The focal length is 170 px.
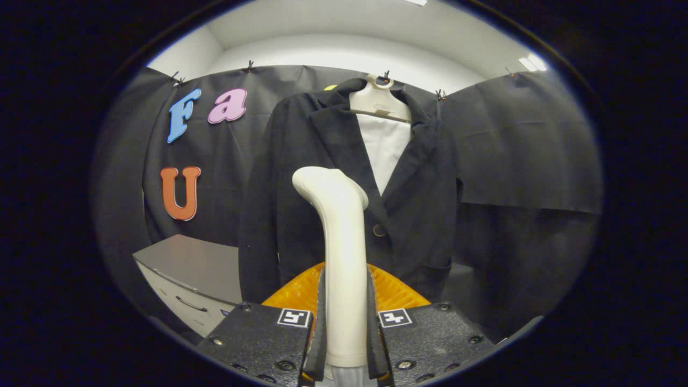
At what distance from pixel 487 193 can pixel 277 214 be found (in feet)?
2.578

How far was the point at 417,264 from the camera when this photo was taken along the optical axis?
0.271 metres

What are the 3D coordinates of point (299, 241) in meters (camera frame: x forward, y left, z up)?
(0.236, 0.071, -0.077)

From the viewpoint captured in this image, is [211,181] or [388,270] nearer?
[388,270]

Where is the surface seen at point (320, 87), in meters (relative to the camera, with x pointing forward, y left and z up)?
(0.675, 0.138, 0.604)

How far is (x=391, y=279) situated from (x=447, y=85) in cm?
141.0

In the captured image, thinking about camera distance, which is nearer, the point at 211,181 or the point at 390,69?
the point at 211,181

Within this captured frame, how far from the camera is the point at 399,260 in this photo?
26.7 centimetres

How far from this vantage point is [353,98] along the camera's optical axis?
29.7 centimetres

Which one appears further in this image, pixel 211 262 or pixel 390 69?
pixel 390 69

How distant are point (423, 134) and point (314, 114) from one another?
0.670ft

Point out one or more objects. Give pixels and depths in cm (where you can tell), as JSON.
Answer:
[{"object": "upright steamer", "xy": [338, 242]}, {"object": "jacket", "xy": [287, 147], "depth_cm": 24.3}]

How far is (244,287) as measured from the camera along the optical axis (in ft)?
0.668

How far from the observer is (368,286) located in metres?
0.100

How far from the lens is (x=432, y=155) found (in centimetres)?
29.9

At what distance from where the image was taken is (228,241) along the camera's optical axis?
611mm

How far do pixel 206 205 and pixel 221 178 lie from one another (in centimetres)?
16.1

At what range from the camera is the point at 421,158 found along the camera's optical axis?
0.928 feet
